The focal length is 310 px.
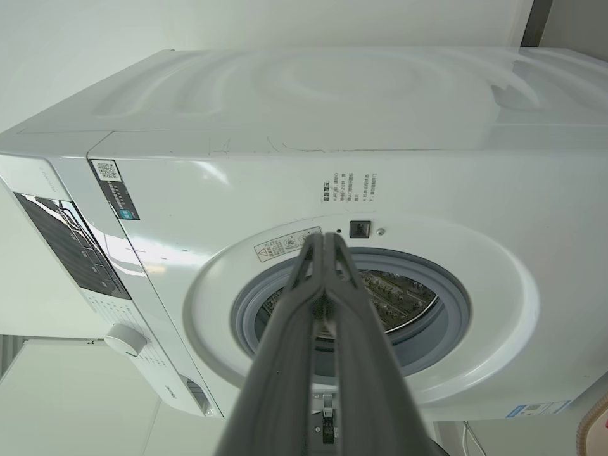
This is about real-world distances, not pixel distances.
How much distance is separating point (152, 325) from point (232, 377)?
0.605ft

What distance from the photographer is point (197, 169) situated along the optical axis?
27.3cm

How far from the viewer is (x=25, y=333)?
1402mm

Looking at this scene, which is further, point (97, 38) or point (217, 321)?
point (97, 38)

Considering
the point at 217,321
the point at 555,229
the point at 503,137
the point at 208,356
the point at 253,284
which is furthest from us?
the point at 208,356

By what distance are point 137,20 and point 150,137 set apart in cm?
56.3

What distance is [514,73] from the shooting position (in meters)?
0.452

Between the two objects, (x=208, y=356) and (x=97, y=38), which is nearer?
(x=208, y=356)

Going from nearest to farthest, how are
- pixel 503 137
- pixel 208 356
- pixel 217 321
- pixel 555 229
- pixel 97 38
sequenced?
pixel 503 137, pixel 555 229, pixel 217 321, pixel 208 356, pixel 97 38

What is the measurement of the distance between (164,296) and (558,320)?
1.672 feet

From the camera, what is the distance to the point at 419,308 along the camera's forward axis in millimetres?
566

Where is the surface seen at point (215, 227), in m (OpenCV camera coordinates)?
(-0.087, -0.001, 0.313)

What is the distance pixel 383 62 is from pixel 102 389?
152.6cm

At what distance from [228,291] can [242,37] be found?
58.5cm

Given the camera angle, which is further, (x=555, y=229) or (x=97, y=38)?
(x=97, y=38)

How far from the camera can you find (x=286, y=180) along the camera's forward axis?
0.902ft

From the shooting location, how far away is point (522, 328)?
1.382 feet

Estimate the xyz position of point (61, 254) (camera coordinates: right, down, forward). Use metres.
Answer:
(-0.280, 0.030, 0.370)

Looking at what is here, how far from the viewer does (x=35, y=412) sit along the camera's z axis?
1.217 metres

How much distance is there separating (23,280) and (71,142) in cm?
124.5

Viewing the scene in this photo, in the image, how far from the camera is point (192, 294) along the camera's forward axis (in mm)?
396

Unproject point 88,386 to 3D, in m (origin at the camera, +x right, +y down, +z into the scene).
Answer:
(-0.874, 0.642, 1.294)

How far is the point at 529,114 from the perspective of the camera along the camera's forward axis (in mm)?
308
